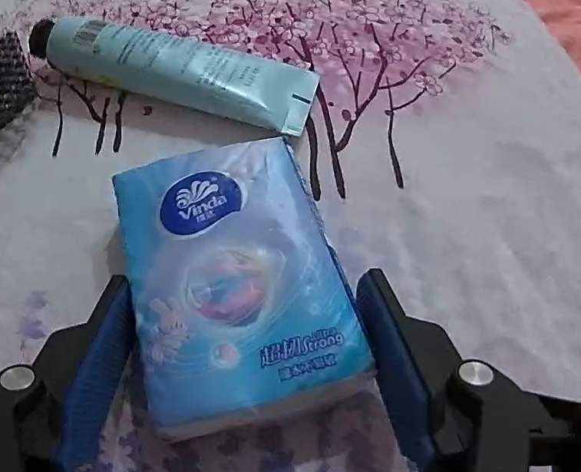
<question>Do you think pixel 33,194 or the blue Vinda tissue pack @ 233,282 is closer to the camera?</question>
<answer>Closer: the blue Vinda tissue pack @ 233,282</answer>
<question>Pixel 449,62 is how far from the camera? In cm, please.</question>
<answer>17.5 cm from the camera.</answer>
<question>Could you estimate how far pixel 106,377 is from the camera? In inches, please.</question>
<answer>The camera is 3.5 in from pixel 106,377.</answer>
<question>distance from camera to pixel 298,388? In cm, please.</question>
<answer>9.3 cm, roughly.</answer>
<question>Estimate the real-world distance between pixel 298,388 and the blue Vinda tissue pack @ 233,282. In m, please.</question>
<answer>Around 0.027 m, point to point.</answer>
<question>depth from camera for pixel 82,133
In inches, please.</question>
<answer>It's roughly 5.8 in from the lens.</answer>
